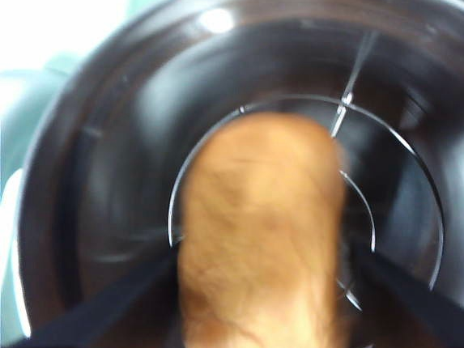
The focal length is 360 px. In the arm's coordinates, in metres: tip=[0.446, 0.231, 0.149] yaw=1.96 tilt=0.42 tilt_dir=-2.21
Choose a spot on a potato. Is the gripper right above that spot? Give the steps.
Potato: at (257, 238)
Where the gripper would land: (268, 251)
Gap right in the picture: about 0.004 m
Gap up in the picture: about 0.011 m
Picture right, in the arm's axes = (cos(yaw), sin(yaw)) = (cos(1.96), sin(1.96)) = (-0.379, 0.925)
Picture up, in the arm's axes = (-sin(yaw), cos(yaw)) = (-0.925, -0.379)
Move = gap right * picture right + gap up * picture up = 0.004 * (-0.379, 0.925) + 0.011 * (-0.925, -0.379) = (-0.012, 0.000) m
Target = tip + move = (0.446, 0.231) + (-0.012, 0.000) = (0.434, 0.231) m
Length of the move = sqrt((-0.012)^2 + 0.000^2) = 0.012 m
Lined up (within 0.02 m)? 0.012 < 0.02, so yes
